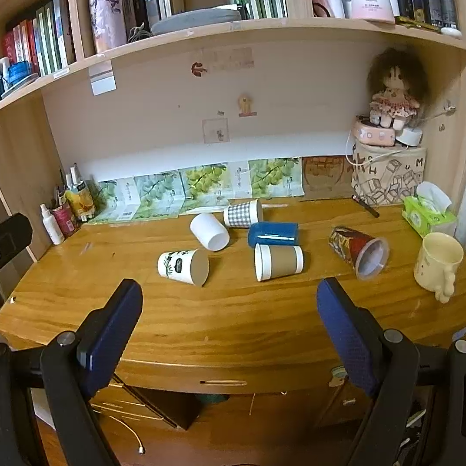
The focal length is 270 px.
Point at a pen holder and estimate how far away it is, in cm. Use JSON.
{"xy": [70, 207], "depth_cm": 74.7}
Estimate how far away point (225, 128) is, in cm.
72.1
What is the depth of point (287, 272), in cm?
48.4
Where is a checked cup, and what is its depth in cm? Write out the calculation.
Pixel: (243, 214)
Edge pixels: (223, 220), (262, 211)
Span in pixels = sqrt((262 - 223)**2 + (220 - 211)**2) = 40 px
True span ~ 9.6 cm
Depth = focal length * true span / span in pixels = 270 * 9.6 / 40 = 64.8 cm
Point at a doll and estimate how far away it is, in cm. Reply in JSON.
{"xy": [394, 92], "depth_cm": 54.9}
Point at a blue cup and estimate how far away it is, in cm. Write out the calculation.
Pixel: (273, 234)
Edge pixels: (247, 235), (298, 232)
Span in pixels = sqrt((298 - 247)**2 + (235 - 232)**2) = 51 px
True span ~ 10.6 cm
Depth = focal length * true span / span in pixels = 270 * 10.6 / 51 = 56.1 cm
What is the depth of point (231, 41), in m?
0.598
